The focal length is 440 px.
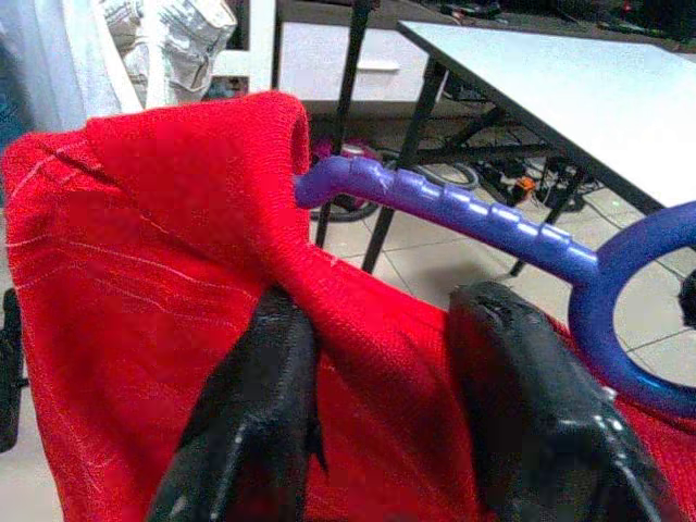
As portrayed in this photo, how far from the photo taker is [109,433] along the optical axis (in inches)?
5.07

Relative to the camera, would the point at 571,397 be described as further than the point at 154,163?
No

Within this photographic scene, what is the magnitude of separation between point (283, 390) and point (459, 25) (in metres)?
0.912

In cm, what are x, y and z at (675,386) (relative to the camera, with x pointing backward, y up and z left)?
(-8.2, -2.3, -6.0)

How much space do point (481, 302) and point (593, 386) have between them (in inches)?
0.88

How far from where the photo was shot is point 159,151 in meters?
0.084

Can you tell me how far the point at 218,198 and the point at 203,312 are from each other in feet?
0.112

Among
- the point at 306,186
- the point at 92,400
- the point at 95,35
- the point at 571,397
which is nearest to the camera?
the point at 571,397

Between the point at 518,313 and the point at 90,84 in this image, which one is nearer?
the point at 518,313

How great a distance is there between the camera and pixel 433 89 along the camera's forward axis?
79.9 cm

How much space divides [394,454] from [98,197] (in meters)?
0.084

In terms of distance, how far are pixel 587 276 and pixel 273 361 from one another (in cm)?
5.5

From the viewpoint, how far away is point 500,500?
68 millimetres

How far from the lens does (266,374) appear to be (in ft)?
0.208

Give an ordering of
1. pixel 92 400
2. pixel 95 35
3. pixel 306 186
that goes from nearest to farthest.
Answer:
pixel 306 186 < pixel 92 400 < pixel 95 35

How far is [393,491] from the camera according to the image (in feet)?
0.324

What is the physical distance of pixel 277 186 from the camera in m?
0.077

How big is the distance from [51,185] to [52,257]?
0.060 feet

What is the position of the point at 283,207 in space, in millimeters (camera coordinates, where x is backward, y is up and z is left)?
(-78, 9, 12)

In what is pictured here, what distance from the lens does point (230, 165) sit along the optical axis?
7.9 centimetres

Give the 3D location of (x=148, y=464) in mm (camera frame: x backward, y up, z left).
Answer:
(-132, -62, 61)

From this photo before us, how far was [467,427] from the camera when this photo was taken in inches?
3.19

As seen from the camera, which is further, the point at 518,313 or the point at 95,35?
the point at 95,35
